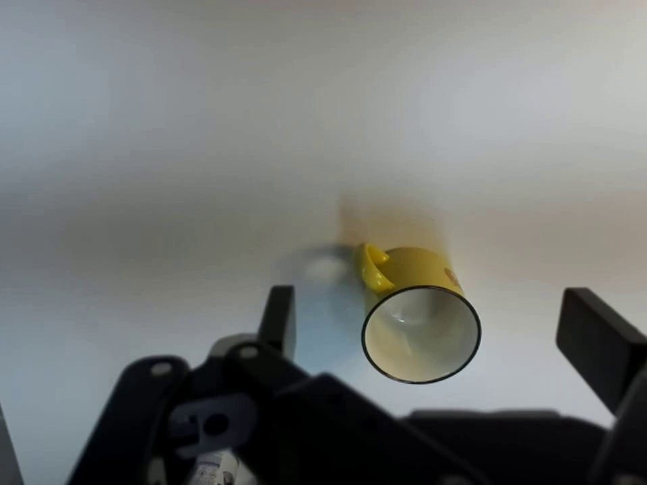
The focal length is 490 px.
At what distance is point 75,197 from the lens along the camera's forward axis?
456 millimetres

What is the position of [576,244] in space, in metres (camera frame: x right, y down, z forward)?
(0.232, 0.002, 0.446)

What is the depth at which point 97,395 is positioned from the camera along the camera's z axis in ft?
1.842

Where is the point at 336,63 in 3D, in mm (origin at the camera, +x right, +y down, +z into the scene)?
(11, -141, 390)

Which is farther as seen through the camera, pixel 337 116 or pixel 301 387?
pixel 337 116

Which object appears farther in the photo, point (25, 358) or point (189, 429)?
point (25, 358)

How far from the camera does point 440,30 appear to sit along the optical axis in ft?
1.232

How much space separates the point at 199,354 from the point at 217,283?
9.4 centimetres

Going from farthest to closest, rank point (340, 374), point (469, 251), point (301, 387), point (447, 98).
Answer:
point (340, 374) → point (469, 251) → point (447, 98) → point (301, 387)

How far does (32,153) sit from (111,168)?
6.9cm

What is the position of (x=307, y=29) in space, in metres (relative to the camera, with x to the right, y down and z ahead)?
(-0.012, -0.163, 0.381)

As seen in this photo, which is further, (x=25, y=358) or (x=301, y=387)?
(x=25, y=358)

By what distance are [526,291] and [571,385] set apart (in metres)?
0.134

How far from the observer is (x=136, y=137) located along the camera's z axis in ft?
1.402

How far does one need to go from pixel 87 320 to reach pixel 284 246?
22.5 centimetres

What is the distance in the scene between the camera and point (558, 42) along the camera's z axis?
1.225 feet

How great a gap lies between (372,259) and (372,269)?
40 millimetres

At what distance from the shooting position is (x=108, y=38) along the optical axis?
1.291ft

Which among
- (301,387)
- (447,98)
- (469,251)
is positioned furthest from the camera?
(469,251)

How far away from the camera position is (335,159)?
424mm

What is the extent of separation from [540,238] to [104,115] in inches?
15.61

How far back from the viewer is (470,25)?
0.372 m

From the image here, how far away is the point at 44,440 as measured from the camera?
23.57 inches
